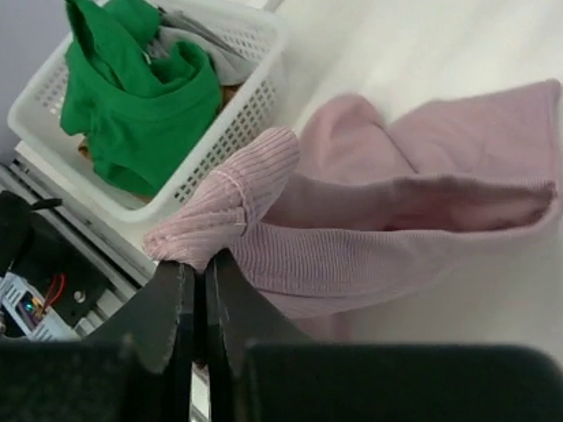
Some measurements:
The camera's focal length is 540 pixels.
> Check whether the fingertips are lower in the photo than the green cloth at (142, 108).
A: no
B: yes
B
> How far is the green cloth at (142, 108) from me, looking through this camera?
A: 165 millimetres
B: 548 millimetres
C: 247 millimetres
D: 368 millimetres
B
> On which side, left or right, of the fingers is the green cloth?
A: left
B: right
A
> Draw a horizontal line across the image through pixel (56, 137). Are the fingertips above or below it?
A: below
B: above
A
